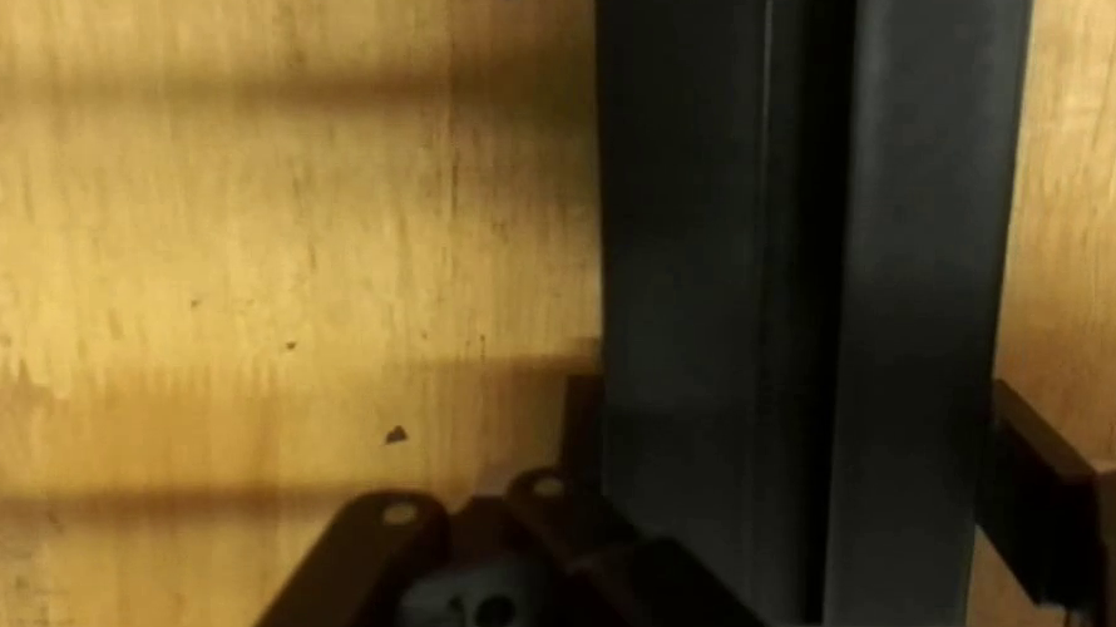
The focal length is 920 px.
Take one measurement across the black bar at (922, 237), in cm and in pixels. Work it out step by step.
Actual size ~ 2.5 cm
Endpoints: (847, 235), (1005, 240)
Apparent size = sqrt((1005 - 847)**2 + (240 - 235)**2) = 158 px
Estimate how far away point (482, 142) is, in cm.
18.1
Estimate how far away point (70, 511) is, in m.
0.191
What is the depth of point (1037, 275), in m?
0.192
